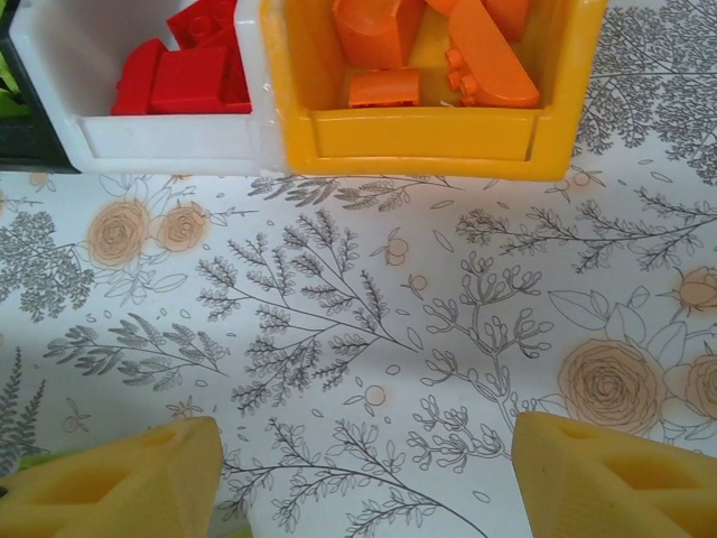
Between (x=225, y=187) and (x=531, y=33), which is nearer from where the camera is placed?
(x=531, y=33)

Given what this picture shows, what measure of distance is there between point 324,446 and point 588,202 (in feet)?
0.533

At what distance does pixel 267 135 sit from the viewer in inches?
7.45

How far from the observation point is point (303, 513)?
18.9 centimetres

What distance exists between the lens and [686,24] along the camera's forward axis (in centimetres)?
21.1

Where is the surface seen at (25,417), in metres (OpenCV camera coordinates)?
(-0.179, 0.079, 0.230)

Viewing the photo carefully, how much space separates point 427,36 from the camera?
232mm

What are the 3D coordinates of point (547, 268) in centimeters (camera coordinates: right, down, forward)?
(8.3, 0.0, 19.4)

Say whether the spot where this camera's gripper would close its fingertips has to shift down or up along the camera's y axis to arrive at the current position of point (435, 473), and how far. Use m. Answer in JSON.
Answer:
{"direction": "down", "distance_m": 0.050}

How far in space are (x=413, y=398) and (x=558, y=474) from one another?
120 mm

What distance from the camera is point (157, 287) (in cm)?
23.4

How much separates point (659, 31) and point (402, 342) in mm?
197

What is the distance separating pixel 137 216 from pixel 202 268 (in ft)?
0.183

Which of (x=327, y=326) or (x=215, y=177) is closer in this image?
(x=327, y=326)

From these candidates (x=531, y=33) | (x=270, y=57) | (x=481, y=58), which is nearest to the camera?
(x=270, y=57)

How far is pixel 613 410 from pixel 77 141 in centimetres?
26.6

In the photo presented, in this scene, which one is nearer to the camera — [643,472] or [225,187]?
[643,472]

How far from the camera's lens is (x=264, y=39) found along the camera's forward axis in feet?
0.548

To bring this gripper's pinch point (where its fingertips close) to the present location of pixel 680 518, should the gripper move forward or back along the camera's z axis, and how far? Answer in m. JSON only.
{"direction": "back", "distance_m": 0.035}

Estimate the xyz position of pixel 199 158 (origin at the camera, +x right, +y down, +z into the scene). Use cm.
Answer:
(-7.5, -5.1, 20.2)

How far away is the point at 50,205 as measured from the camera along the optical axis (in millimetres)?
264

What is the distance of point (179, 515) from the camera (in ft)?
0.247

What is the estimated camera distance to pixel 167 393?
0.710 ft

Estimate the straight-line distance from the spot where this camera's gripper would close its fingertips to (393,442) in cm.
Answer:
10.4

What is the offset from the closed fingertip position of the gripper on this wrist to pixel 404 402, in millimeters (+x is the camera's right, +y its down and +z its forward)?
(18, 23, 99)

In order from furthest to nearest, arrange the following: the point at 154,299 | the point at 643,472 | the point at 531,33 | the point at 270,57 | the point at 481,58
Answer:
the point at 154,299
the point at 531,33
the point at 481,58
the point at 270,57
the point at 643,472

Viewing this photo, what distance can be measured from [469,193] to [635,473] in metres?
0.156
